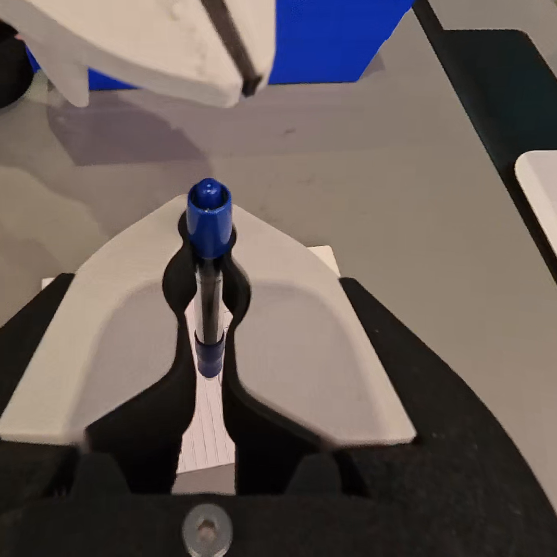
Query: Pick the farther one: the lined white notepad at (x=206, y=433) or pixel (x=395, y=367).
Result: lined white notepad at (x=206, y=433)
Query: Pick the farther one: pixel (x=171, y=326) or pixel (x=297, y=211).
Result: pixel (x=297, y=211)
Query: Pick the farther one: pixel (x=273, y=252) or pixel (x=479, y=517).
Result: pixel (x=273, y=252)
